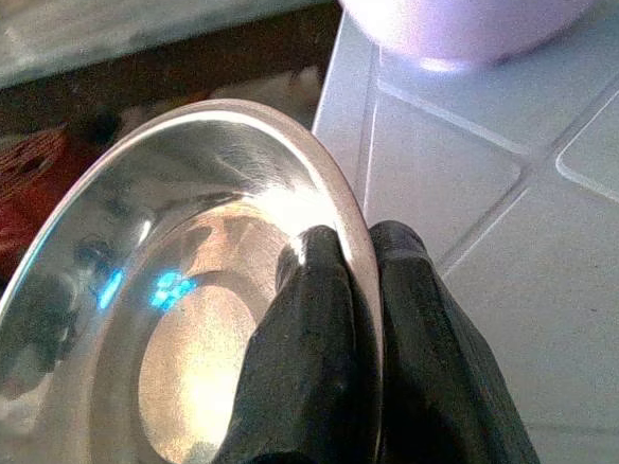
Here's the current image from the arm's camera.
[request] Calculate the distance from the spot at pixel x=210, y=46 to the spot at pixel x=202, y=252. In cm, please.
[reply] 34.4 cm.
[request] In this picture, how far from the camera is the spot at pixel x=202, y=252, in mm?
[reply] 162 mm.
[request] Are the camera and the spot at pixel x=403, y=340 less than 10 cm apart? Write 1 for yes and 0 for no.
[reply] 1
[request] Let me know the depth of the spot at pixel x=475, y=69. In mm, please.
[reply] 196 mm.
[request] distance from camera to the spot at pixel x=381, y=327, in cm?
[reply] 7.1 cm.
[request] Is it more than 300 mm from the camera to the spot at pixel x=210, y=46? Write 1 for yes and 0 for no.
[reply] 1
